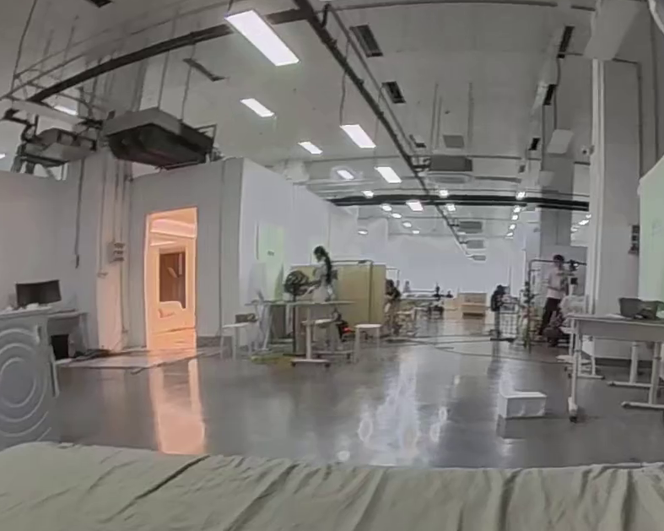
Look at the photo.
Say which is nearer to the lens: point (x=379, y=238) or point (x=370, y=393).

point (x=370, y=393)

Distance to point (x=167, y=86) exceeds distance to point (x=294, y=438) by how much? Answer in cm. Just the number.

450

Tell me the distance from the viewpoint to point (x=74, y=269). Answer in cm. Just the number.

739

Estimate the camera's range to point (x=379, y=18). Answer in cm. Just the number.

666

So how far away from us is point (x=361, y=164) in this picture? Answer in cm. Just the number.

836

How far do you reckon point (x=167, y=86) is from point (x=74, y=269)? Answer in cm. Just the number.

312

